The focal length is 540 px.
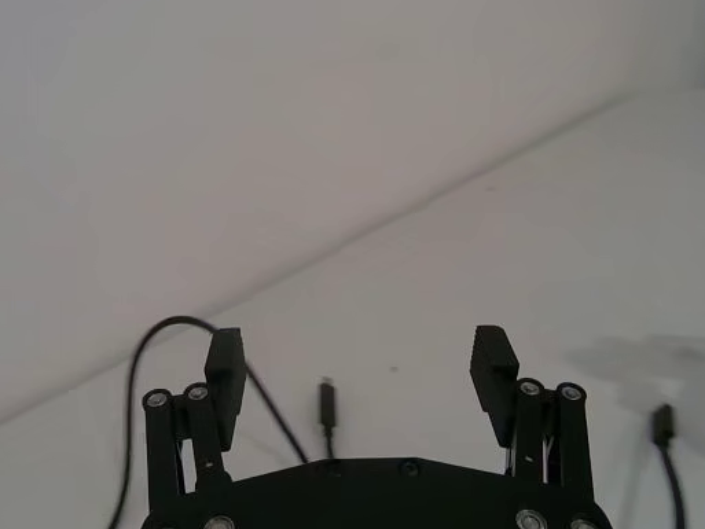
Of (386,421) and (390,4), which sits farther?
(390,4)

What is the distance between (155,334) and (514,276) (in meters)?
0.33

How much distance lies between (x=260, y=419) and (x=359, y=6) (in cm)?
38.8

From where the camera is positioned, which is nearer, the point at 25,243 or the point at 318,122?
the point at 25,243

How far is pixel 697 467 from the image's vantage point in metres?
0.31

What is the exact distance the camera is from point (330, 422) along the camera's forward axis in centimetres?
39.4

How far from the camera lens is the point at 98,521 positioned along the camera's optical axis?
0.36 metres

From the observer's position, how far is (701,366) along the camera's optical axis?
1.229 feet

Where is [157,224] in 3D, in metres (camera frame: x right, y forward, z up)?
(-0.161, 0.444, 0.033)

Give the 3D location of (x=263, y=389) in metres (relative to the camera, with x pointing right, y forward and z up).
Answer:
(-0.073, 0.435, -0.102)

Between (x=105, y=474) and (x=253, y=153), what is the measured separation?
0.953ft

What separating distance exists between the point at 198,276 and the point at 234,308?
56 mm

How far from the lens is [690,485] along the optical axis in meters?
0.30

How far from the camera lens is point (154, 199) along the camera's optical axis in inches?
17.16

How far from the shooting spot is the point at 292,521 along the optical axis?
10.4 centimetres

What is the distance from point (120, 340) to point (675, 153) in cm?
63.1

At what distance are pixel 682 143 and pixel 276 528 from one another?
2.322 feet

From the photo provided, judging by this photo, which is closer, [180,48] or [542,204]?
[180,48]

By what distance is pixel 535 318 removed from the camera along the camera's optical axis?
45.1 cm

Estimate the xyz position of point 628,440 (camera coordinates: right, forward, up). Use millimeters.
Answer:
(173, 338, -111)

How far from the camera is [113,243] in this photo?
42.3cm
